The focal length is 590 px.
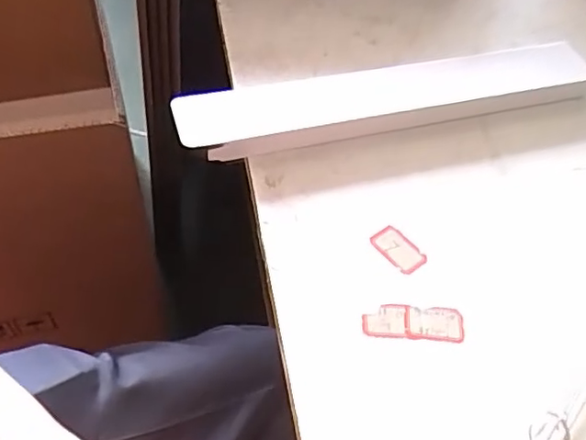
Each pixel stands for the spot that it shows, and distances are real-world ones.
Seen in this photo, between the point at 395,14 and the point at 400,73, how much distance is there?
0.388 ft

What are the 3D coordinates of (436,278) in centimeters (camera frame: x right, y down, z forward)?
(9.2, 3.8, 37.0)

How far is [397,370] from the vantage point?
0.329 m

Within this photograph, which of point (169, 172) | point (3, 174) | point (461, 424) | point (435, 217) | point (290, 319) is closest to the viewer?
point (461, 424)

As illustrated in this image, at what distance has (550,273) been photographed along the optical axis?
37.6 centimetres

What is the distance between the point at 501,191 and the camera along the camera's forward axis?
16.29 inches

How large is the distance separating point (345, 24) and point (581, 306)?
0.305 m

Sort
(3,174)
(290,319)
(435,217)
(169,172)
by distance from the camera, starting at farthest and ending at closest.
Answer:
(169,172) > (3,174) > (435,217) > (290,319)

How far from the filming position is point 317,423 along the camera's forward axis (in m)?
0.311

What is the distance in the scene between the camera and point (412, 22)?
1.802 feet

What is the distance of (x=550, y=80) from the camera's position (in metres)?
0.461

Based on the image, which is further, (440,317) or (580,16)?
(580,16)

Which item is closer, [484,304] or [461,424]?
[461,424]

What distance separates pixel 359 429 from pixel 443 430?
0.148 ft

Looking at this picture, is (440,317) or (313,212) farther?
(313,212)

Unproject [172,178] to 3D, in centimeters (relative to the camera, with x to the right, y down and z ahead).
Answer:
(-22.2, -7.5, 108.5)

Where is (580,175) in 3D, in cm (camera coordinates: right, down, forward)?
(21.2, -3.2, 42.8)

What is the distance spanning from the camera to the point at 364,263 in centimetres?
37.3

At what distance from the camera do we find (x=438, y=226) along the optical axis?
15.39 inches

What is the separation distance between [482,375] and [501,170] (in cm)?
16.6

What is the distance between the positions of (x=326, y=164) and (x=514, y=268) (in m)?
0.148

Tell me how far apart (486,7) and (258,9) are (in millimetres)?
214

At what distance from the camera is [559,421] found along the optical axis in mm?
309
